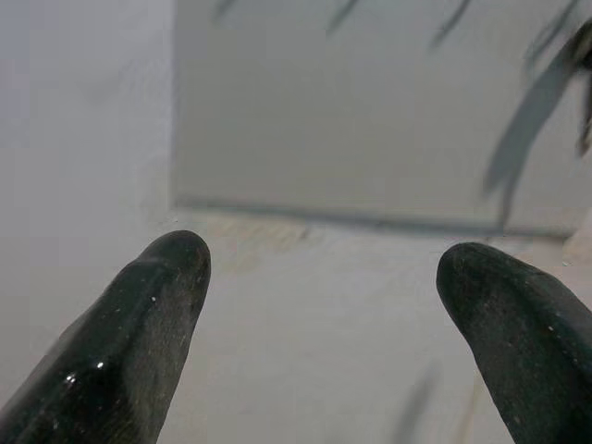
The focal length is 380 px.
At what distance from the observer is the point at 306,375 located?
307mm

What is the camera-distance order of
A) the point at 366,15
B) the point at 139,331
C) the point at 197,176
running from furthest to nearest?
1. the point at 197,176
2. the point at 366,15
3. the point at 139,331

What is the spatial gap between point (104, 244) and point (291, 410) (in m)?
0.20

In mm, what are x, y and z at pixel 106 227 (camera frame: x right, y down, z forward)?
(-126, 3, 246)

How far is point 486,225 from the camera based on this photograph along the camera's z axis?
269mm

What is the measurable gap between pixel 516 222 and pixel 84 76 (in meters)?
0.30

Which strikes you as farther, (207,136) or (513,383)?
(207,136)

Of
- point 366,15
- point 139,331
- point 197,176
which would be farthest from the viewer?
point 197,176

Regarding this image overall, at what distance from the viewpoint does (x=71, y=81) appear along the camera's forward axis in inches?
8.38

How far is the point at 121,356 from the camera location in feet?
0.19

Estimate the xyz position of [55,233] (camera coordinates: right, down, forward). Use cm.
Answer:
(-15.9, 0.7, 24.5)

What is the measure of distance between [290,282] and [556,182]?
0.655ft

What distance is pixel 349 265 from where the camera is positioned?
273 mm

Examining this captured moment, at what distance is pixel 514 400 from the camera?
7.1 cm

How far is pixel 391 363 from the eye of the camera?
31.1 centimetres

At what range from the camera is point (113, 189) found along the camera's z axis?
238 millimetres

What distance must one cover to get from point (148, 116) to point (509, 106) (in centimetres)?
22.4

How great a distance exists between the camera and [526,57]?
22.8 centimetres

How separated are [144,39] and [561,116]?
26.1cm

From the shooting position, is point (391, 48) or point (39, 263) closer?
point (391, 48)

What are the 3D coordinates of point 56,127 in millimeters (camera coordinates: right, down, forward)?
(-143, -56, 221)

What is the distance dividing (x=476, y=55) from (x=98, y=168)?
24.1 centimetres

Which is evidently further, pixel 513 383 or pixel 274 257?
pixel 274 257
